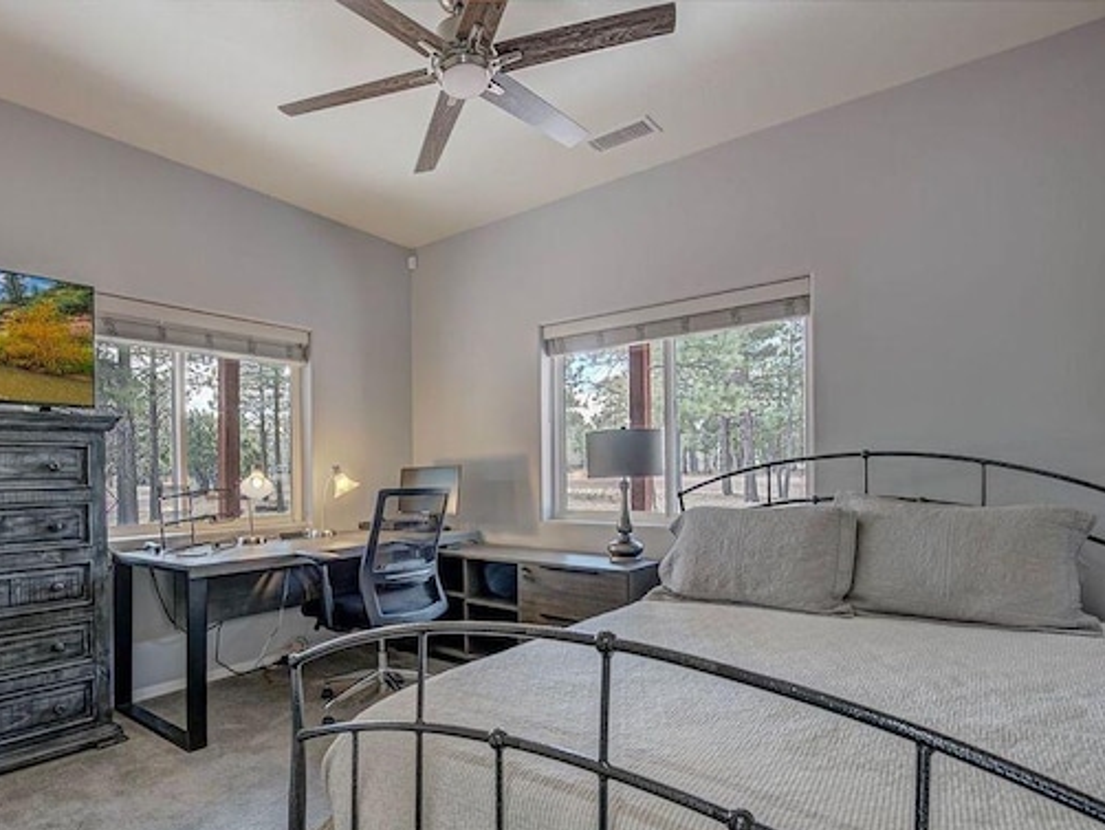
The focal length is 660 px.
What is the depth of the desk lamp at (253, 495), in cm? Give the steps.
Edge pixels: (270, 478), (249, 536)
Real span ≈ 33.8 cm
Span in pixels = √((270 − 249)² + (536 − 478)²) = 62 px
Distance from the camera = focal length × real span ÷ span in pixels = 660 × 33.8 ÷ 62 = 359.8 cm
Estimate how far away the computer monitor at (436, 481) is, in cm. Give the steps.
Edge pixels: (399, 485), (460, 485)
Real span ≈ 36.3 cm
Span in pixels = 460 − 399 = 61 px
Distance from the camera = focal length × real span ÷ span in pixels = 660 × 36.3 ÷ 61 = 392.8 cm
